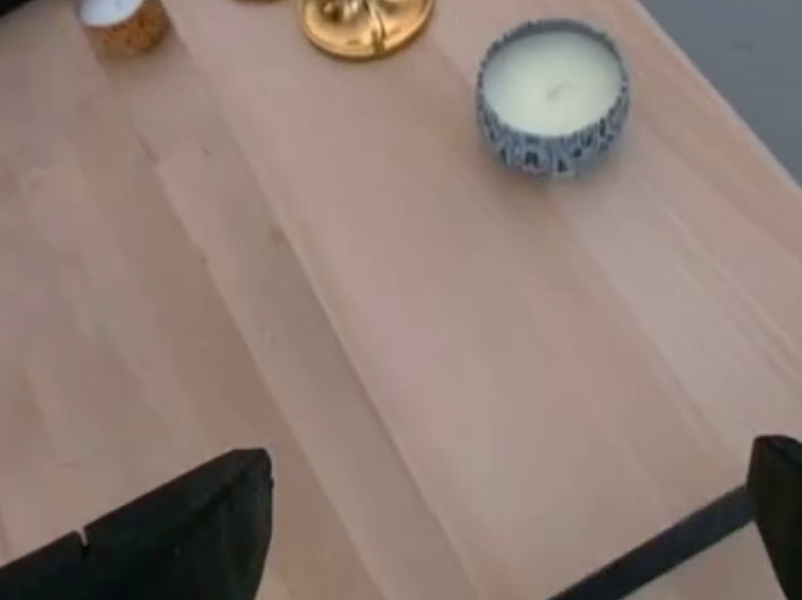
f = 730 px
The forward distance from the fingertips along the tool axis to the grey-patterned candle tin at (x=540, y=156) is 0.196 metres.
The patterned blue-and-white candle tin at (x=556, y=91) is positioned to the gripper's right.
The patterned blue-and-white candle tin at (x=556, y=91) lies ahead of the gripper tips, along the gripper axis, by 0.210 metres.
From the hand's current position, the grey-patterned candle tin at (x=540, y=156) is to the right.
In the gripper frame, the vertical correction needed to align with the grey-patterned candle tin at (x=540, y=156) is 0.025 metres up.
